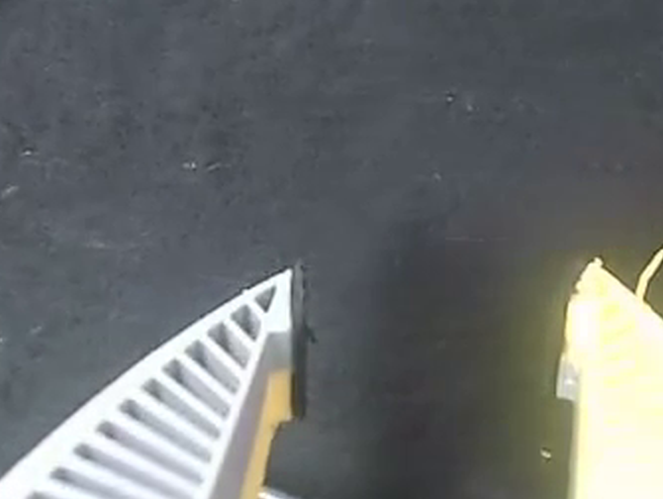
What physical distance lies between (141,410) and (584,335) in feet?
0.176

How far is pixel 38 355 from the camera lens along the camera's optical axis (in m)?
0.158

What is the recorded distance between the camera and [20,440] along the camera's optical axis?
15.7 centimetres

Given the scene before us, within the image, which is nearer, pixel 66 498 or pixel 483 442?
pixel 66 498

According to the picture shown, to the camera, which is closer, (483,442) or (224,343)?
(224,343)

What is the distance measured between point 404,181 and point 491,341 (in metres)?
0.031

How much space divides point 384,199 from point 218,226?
29 millimetres

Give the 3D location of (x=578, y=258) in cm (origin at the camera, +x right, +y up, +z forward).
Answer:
(4.1, -0.2, 14.9)

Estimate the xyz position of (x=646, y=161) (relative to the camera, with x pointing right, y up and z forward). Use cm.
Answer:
(5.4, 1.5, 15.0)

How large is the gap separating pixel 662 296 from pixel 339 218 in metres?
0.055

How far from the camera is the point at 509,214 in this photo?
151mm

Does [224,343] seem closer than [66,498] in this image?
No

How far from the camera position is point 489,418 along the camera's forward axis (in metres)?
0.148

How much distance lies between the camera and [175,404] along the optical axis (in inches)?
4.14

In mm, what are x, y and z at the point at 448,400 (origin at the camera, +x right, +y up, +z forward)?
(19, -25, 149)

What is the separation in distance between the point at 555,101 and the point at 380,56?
1.24 inches

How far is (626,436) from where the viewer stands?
94mm

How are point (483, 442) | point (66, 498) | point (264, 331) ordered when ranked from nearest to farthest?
point (66, 498), point (264, 331), point (483, 442)

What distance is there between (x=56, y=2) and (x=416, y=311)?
86 mm

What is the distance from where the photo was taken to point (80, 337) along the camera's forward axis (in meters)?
0.157

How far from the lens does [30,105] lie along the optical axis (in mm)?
163

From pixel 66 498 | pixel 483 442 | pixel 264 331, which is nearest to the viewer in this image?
pixel 66 498

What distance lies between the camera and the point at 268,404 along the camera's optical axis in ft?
0.372
